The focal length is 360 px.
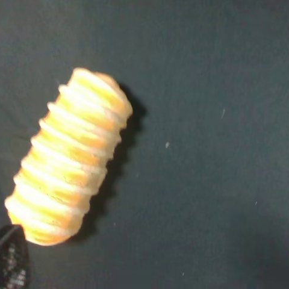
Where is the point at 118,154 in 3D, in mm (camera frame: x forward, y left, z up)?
(298, 22, -8)

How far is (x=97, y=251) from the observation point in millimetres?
299

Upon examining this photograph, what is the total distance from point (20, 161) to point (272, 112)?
0.209m

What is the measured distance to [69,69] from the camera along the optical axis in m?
0.297

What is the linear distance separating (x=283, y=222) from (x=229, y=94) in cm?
11.2

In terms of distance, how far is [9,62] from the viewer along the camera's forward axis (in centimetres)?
29.9

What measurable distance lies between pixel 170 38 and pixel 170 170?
10.7cm

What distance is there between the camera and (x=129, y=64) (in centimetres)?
29.5

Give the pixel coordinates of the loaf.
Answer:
[70,156]

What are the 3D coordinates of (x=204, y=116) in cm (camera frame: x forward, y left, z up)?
(29.3, -4.9, 2.3)

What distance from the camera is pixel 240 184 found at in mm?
293

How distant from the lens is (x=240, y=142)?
0.292 m

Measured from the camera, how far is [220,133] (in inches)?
11.53

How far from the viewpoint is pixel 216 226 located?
0.967 ft

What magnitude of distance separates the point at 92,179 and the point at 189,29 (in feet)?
0.469
